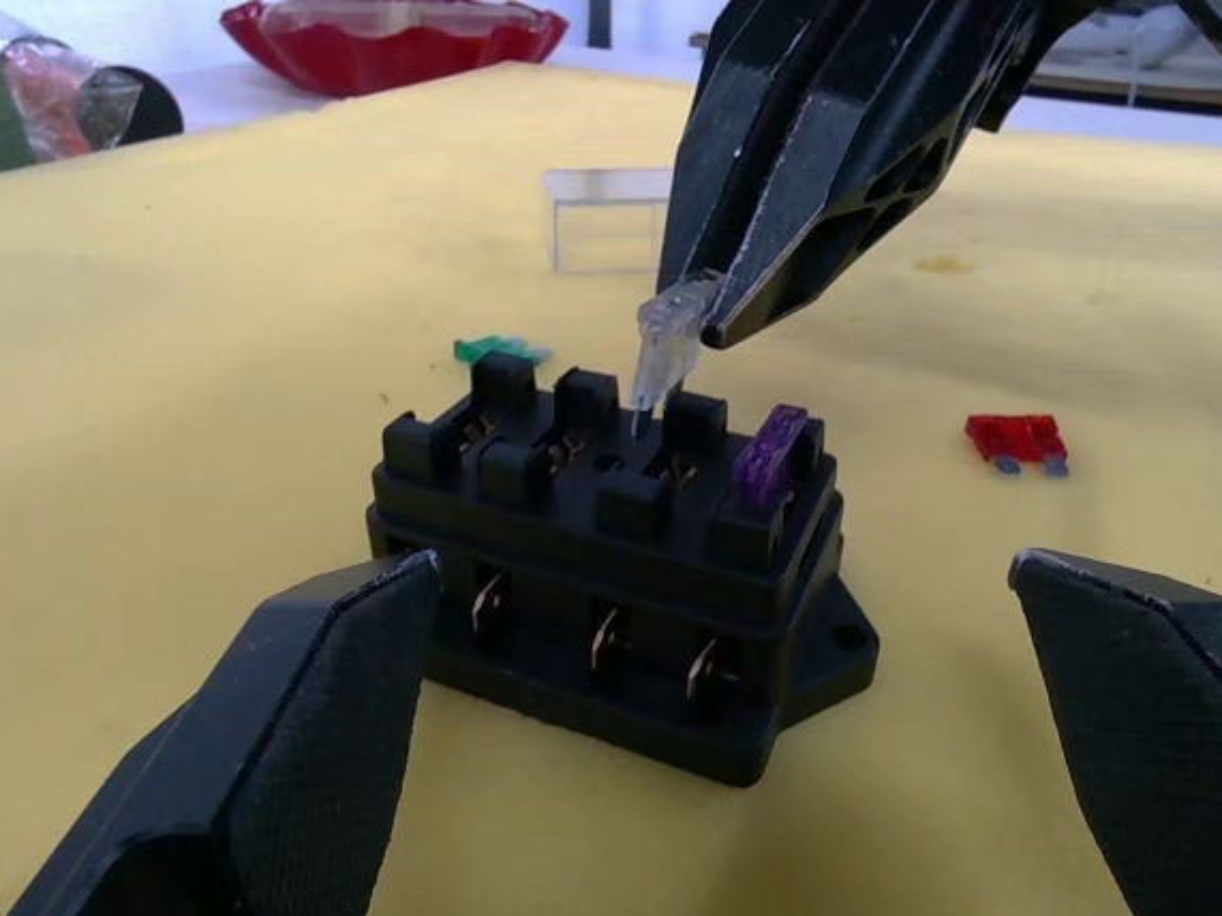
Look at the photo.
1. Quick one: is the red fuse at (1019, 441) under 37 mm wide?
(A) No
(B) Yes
B
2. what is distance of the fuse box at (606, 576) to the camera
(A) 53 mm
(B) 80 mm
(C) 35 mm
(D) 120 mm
D
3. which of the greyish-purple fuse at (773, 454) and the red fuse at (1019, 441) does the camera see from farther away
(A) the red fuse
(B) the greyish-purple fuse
A
